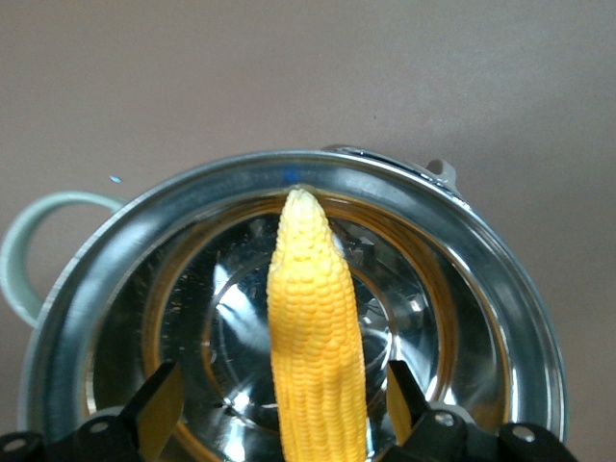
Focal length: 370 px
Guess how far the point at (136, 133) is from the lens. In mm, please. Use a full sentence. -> The camera is separated from the point at (136, 133) by 283 mm.
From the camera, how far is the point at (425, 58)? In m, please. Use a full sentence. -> The point at (425, 58) is at a depth of 0.278 m.
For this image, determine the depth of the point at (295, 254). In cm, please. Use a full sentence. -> The z-distance from the camera to the point at (295, 254) is 15.5 cm.
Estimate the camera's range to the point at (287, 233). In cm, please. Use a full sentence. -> The distance from the camera to the point at (287, 233) is 15.7 cm.
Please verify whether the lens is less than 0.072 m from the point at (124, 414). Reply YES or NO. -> NO.
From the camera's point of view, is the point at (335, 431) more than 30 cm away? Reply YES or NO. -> NO.
